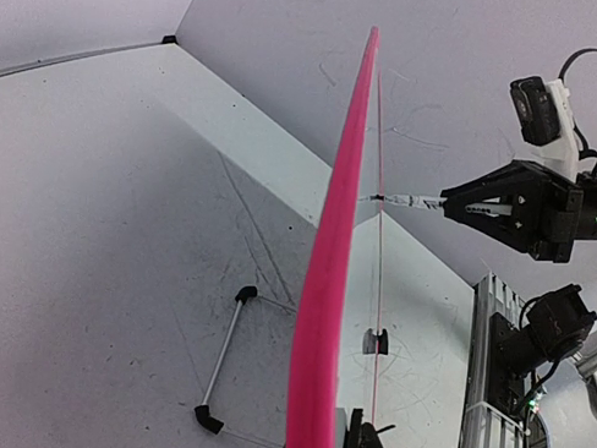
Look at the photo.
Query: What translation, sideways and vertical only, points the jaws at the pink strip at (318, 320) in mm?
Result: left: 3 mm, then up: 49 mm
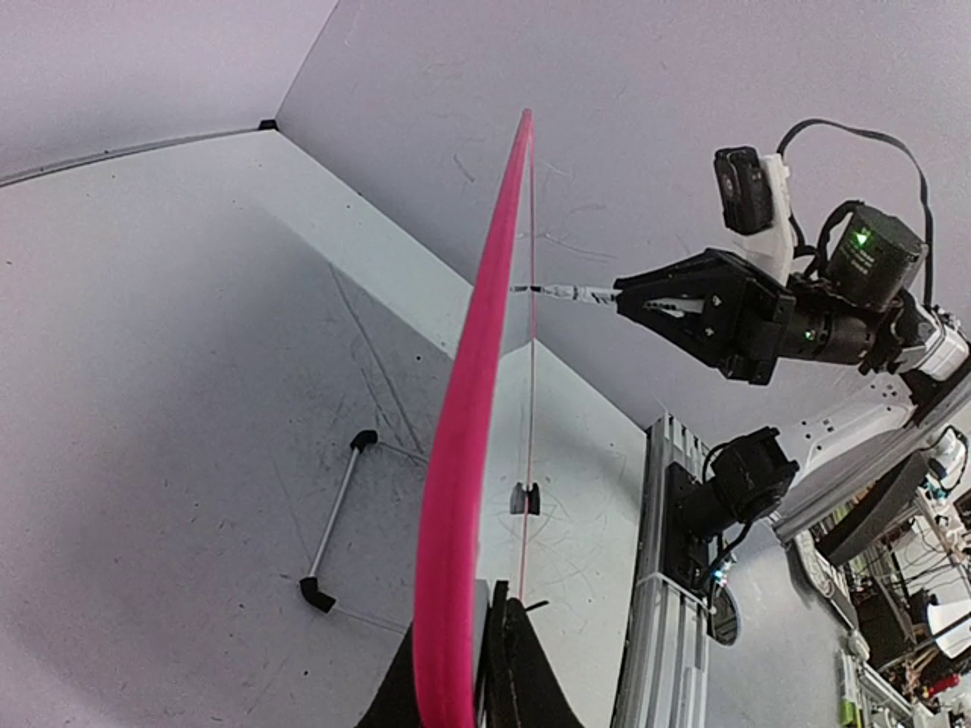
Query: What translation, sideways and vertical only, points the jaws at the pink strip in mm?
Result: left: 2 mm, then up: 49 mm
